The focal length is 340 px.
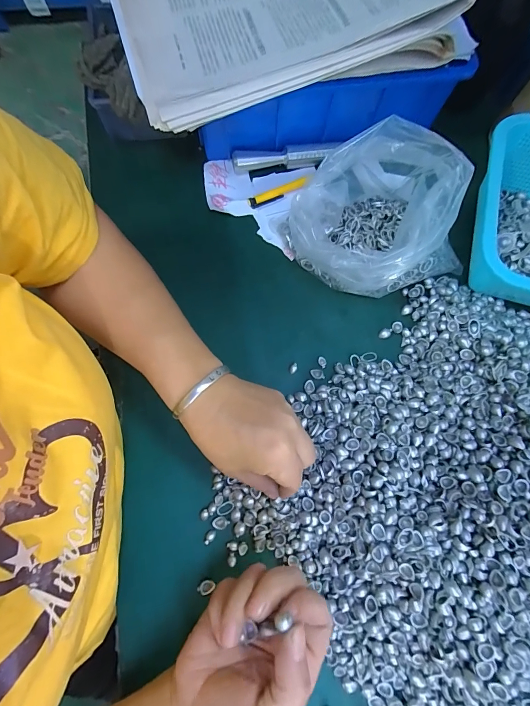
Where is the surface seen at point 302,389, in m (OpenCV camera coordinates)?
(0.036, 0.035, 0.325)

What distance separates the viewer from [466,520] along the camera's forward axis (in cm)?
27.1

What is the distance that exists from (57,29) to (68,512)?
2.382 meters

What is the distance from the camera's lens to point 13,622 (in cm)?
16.0

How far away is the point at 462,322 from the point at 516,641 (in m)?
0.251

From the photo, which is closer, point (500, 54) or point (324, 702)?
point (324, 702)

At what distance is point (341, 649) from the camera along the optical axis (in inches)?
10.61

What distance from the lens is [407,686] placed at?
0.265 meters

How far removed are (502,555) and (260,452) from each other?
206mm

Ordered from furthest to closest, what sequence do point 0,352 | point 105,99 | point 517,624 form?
point 105,99 > point 517,624 > point 0,352

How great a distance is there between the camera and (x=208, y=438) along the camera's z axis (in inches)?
9.43

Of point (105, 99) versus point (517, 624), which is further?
point (105, 99)

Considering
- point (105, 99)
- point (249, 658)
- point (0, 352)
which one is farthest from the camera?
point (105, 99)

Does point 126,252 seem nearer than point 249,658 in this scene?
No

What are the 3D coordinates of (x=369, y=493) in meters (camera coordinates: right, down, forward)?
(0.084, 0.112, 0.270)

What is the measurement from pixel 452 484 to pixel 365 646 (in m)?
0.147

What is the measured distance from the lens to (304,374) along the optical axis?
32.9 centimetres

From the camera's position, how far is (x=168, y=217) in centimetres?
37.6

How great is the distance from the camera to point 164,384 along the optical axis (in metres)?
0.252

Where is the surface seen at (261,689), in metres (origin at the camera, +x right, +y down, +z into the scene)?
(-0.002, 0.192, 0.191)

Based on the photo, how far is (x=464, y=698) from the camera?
9.77 inches

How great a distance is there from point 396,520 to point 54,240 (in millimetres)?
319

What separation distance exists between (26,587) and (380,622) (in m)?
0.253
